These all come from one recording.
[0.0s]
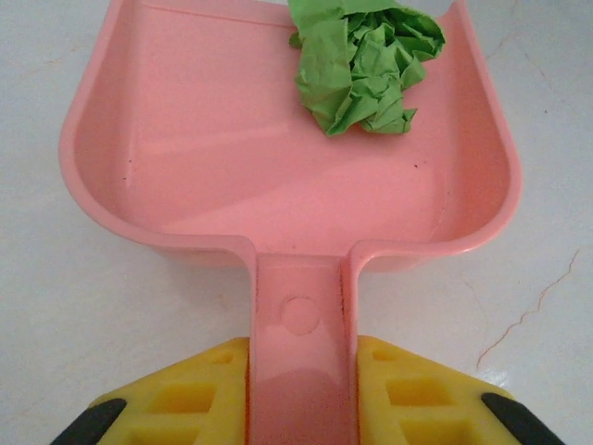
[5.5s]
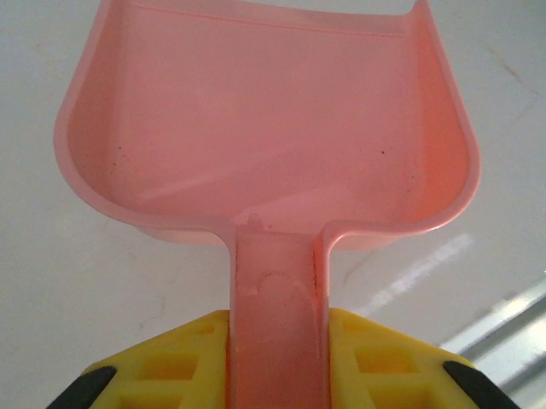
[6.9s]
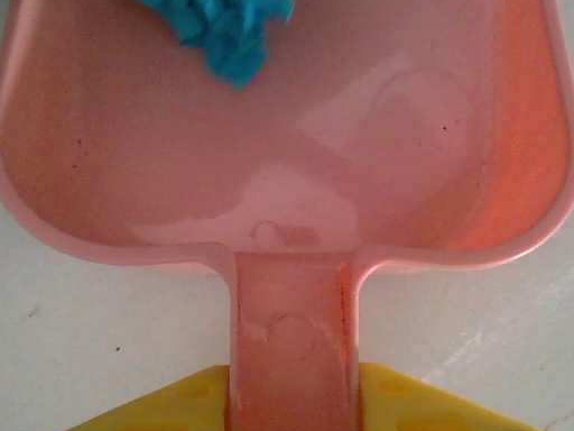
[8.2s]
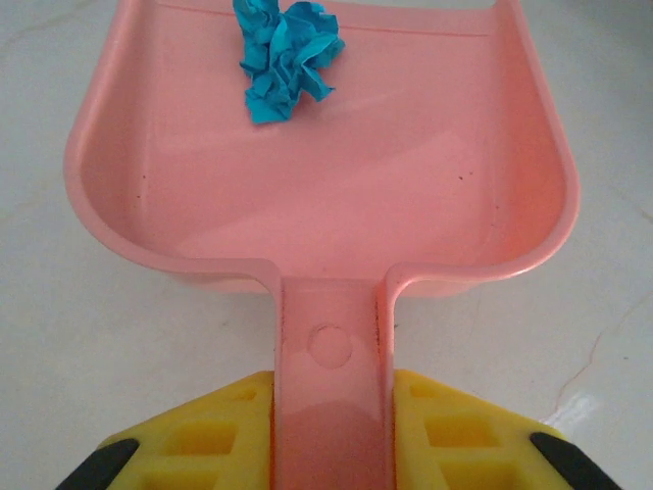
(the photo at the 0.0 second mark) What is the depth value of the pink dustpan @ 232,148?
~0.140 m
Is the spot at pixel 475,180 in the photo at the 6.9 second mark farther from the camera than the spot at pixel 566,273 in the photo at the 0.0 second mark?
No
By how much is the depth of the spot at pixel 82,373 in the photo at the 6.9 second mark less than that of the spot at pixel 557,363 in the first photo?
0.052 m
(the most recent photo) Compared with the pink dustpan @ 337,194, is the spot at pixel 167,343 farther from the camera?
Yes
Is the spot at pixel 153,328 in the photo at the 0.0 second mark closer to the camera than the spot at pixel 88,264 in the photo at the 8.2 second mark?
Yes
